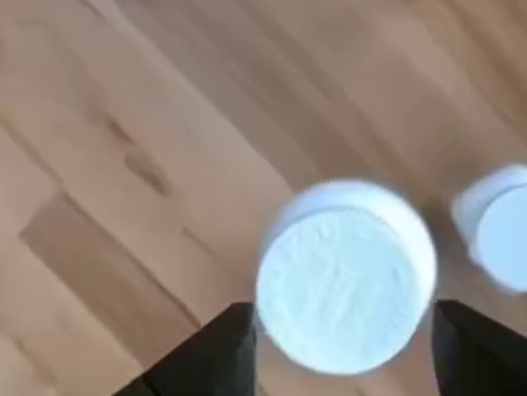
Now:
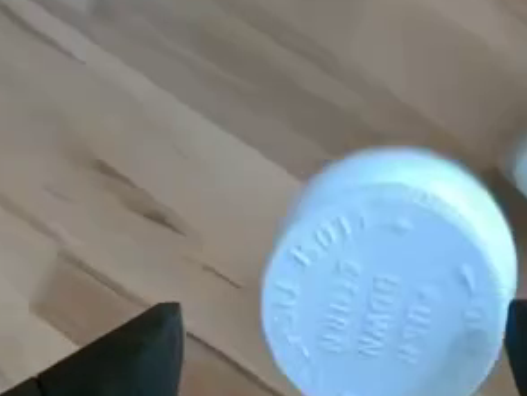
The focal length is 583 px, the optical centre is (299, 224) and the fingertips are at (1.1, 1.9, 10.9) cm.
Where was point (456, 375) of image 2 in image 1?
[382, 342]
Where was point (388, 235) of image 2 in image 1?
[351, 242]
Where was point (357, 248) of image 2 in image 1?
[329, 247]
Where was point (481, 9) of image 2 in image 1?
[452, 73]
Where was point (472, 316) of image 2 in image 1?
[400, 303]
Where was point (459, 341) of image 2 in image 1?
[388, 319]
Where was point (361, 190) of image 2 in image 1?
[339, 209]
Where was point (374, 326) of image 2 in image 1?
[333, 301]
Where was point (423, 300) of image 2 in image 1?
[369, 288]
